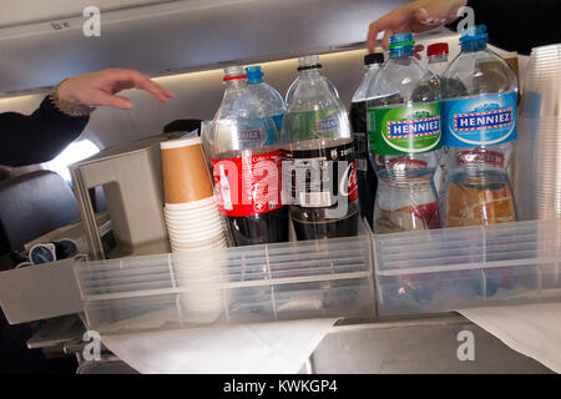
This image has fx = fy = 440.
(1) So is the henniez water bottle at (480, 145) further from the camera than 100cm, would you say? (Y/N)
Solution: N.
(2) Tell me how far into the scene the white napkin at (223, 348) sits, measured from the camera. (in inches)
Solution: It's about 19.9in away.
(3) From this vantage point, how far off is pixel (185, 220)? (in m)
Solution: I'd estimate 0.536m.
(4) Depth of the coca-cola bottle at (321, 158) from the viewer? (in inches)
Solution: About 20.5in.
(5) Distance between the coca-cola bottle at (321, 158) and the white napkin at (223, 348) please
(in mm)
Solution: roughly 245mm
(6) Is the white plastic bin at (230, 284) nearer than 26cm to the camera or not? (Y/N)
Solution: N.
